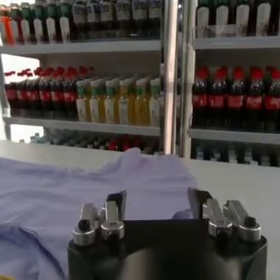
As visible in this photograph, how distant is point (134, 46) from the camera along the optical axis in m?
1.050

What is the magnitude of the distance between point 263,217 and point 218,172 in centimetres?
14.2

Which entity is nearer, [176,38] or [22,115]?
[176,38]

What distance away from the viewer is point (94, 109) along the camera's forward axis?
1189mm

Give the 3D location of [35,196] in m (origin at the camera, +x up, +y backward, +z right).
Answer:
(-0.090, -0.408, -0.166)

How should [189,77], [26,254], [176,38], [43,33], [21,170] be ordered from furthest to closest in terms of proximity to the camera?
[43,33]
[189,77]
[176,38]
[21,170]
[26,254]

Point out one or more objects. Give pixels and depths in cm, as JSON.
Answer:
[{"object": "shirt", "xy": [20, 190], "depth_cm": 42.3}]

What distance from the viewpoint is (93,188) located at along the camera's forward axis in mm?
426

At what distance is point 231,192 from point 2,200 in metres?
0.360

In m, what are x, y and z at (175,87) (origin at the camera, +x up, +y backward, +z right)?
(0.196, -0.933, 0.132)

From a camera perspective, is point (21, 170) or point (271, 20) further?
point (271, 20)

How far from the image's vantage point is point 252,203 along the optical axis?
1.206 feet

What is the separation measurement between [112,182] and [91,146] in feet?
2.983

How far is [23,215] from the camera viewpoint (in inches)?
14.05

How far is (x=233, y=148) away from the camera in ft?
3.823

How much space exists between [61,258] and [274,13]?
1.040 m

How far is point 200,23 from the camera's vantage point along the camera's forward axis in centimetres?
97.3

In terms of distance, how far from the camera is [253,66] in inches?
43.56
